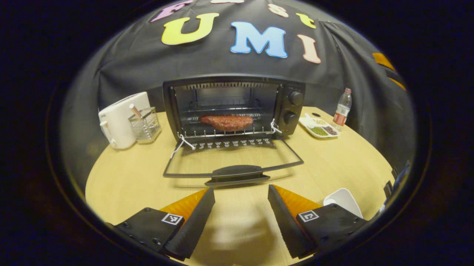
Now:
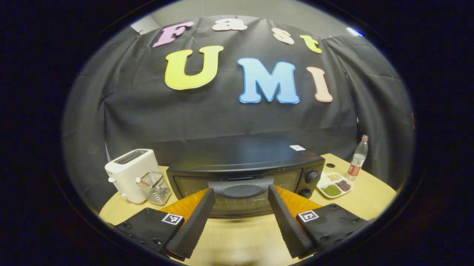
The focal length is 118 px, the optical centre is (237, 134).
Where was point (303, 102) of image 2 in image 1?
[291, 58]
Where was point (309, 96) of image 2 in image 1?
[297, 55]
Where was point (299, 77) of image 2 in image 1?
[289, 40]
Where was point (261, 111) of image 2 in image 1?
[250, 60]
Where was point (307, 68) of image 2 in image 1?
[298, 35]
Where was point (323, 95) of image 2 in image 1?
[311, 56]
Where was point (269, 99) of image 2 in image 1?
[258, 51]
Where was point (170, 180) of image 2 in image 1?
[165, 93]
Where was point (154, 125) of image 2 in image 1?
[148, 77]
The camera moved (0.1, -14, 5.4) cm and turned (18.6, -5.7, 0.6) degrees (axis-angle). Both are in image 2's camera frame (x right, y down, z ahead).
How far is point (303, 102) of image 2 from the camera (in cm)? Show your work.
Match in image 1: (291, 58)
Lens distortion: too large to triangulate
Estimated depth ≈ 63.5 cm
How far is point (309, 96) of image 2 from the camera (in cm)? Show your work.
Match in image 1: (297, 55)
Lens distortion: too large to triangulate
Estimated depth ≈ 63.4 cm
